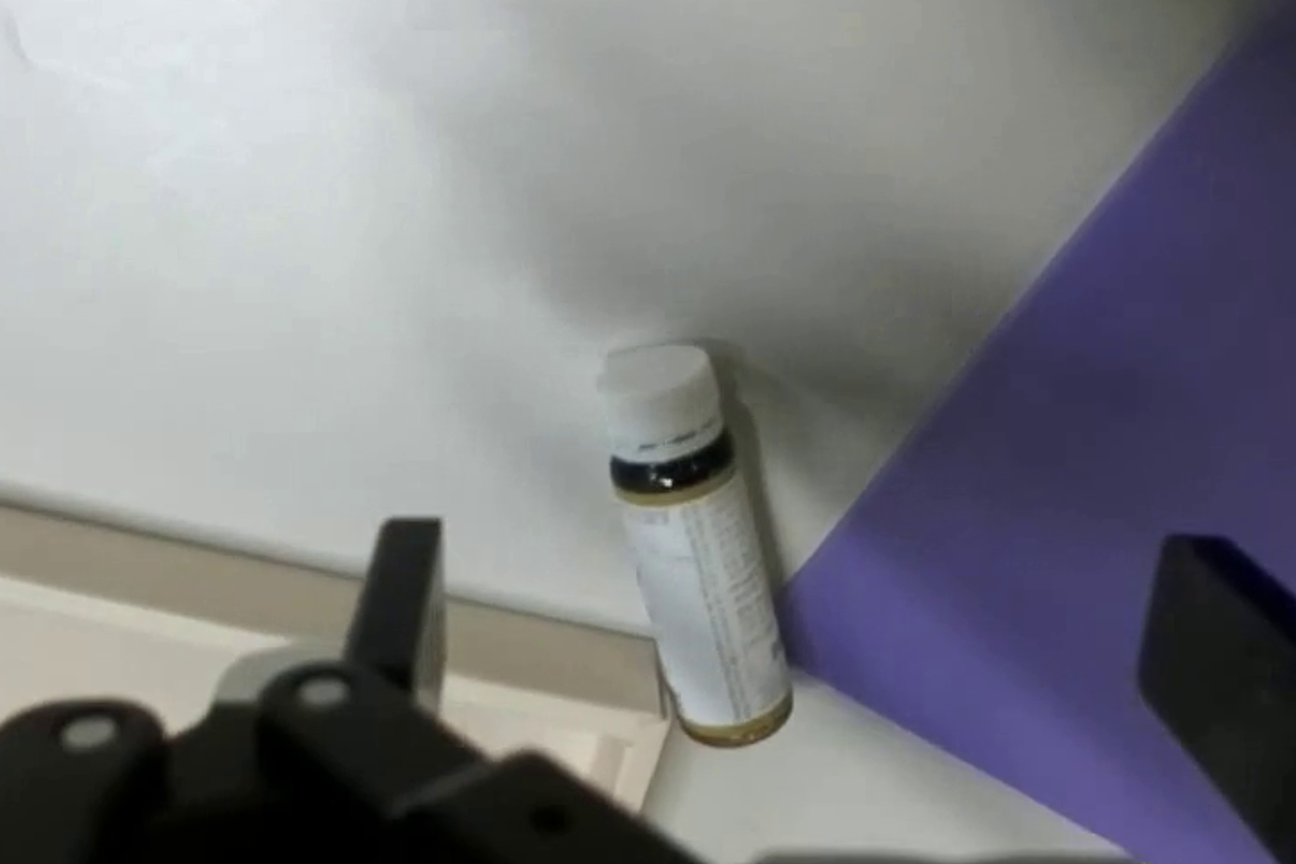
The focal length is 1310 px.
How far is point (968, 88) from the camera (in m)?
0.23
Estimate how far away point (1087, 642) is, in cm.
27.4
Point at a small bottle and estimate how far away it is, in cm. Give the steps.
Location: (682, 492)
Endpoints: (645, 349), (746, 743)
Span in pixels = √((746 − 645)² + (743 − 349)²) = 407 px
Real span ≈ 8.0 cm
Distance from the camera = focal length × real span ÷ span in pixels = 1310 × 8.0 ÷ 407 = 25.7 cm
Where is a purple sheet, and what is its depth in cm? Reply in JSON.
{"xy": [1232, 384], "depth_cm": 25.0}
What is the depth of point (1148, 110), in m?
0.23
